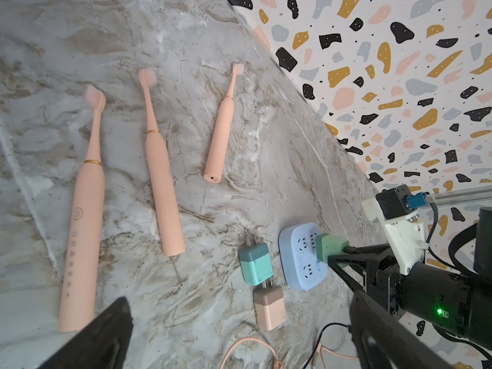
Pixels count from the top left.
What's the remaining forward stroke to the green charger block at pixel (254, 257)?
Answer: 16.3 cm.
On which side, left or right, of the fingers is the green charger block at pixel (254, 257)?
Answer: Right.
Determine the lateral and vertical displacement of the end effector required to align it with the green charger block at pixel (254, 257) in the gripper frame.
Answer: Right 2.4 cm, down 13.3 cm.
